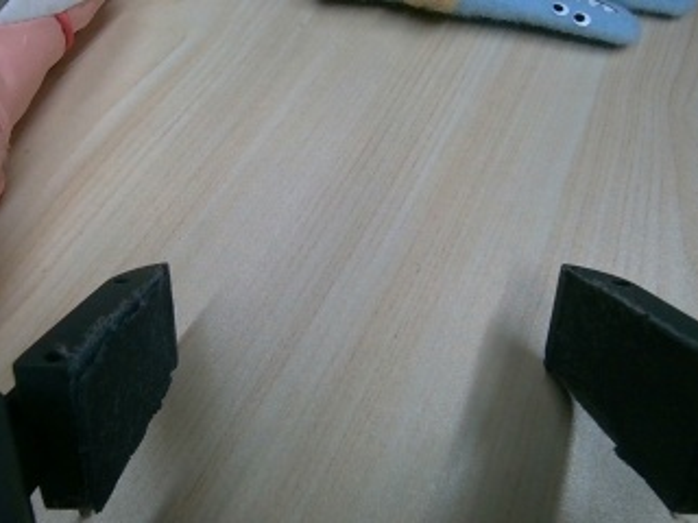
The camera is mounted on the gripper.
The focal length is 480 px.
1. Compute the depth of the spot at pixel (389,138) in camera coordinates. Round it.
Approximately 13 centimeters.
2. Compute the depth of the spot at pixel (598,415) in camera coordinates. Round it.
Approximately 8 centimeters.
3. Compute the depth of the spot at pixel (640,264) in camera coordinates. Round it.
Approximately 12 centimeters.
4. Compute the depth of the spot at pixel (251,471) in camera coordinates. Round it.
Approximately 9 centimeters.
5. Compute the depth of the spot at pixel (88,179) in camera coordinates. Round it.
Approximately 12 centimeters.
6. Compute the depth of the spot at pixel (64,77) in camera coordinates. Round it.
Approximately 14 centimeters.
